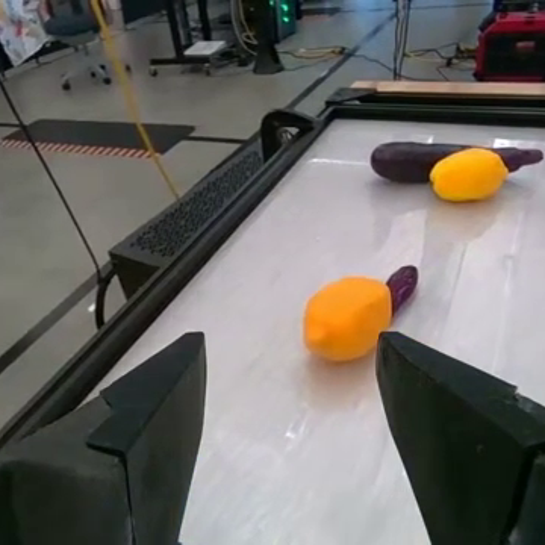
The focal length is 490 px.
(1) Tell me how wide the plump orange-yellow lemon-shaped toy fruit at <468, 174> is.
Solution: Approximately 6.9 centimeters.
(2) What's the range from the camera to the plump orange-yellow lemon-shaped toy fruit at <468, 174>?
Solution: Approximately 46.4 centimeters.
